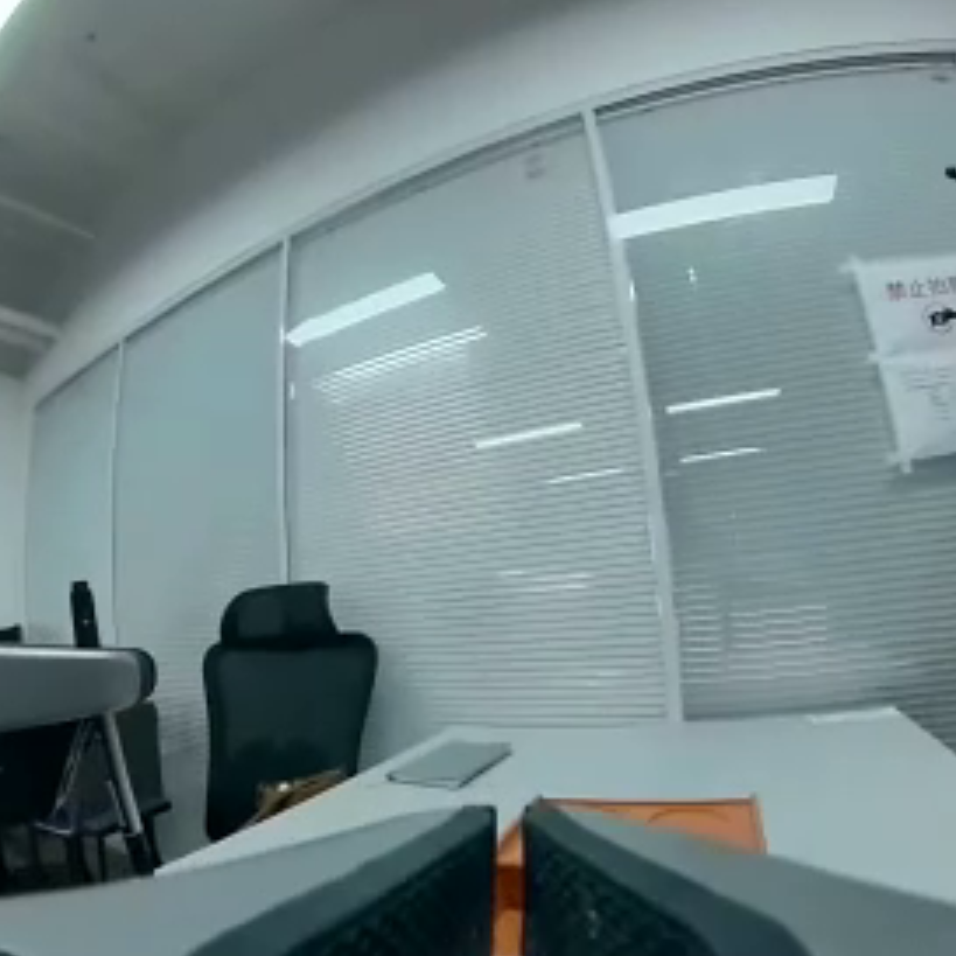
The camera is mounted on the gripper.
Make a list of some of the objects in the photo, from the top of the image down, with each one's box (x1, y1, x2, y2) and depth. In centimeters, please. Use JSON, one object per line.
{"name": "black office chair", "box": [203, 585, 378, 840], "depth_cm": 130.6}
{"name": "gray laptop", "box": [389, 739, 511, 791], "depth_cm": 95.5}

